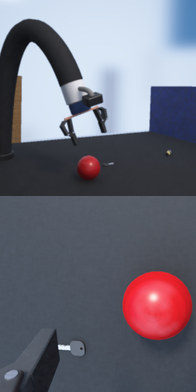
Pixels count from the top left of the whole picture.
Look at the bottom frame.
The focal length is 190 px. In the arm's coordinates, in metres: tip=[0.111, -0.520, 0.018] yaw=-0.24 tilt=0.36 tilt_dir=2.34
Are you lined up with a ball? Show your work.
Ball: at (157, 305)
Where the gripper would land: (143, 318)
Error right in the picture ≈ 0.011 m
Error up in the picture ≈ 0.013 m
Picture right, in the arm's axes = (cos(yaw), sin(yaw)) = (cos(-0.24), sin(-0.24)) = (0.971, -0.238)
Picture up, in the arm's axes = (-sin(yaw), cos(yaw)) = (0.238, 0.971)
Move = error right × picture right + error up × picture up = 0.011 × (0.971, -0.238) + 0.013 × (0.238, 0.971) = (0.014, 0.010) m
Target = tip + move = (0.111, -0.520) + (0.014, 0.010) = (0.125, -0.510) m
Length of the move = √(0.014² + 0.010²) = 0.017 m
Lined up (within 0.02 m)? 0.017 < 0.02, so yes
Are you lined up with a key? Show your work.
Key: at (74, 347)
Where the gripper would land: (143, 318)
Error right in the picture ≈ -0.102 m
Error up in the picture ≈ -0.070 m
Picture right, in the arm's axes = (cos(yaw), sin(yaw)) = (cos(-0.24), sin(-0.24)) = (0.971, -0.238)
Picture up, in the arm's axes = (-sin(yaw), cos(yaw)) = (0.238, 0.971)
Move = error right × picture right + error up × picture up = -0.102 × (0.971, -0.238) + (-0.070) × (0.238, 0.971) = (-0.116, -0.044) m
Target = tip + move = (0.111, -0.520) + (-0.116, -0.044) = (-0.005, -0.564) m
Length of the move = √((-0.116)² + (-0.044)²) = 0.124 m
Lined up (within 0.02 m)? 0.124 ≥ 0.02, so no
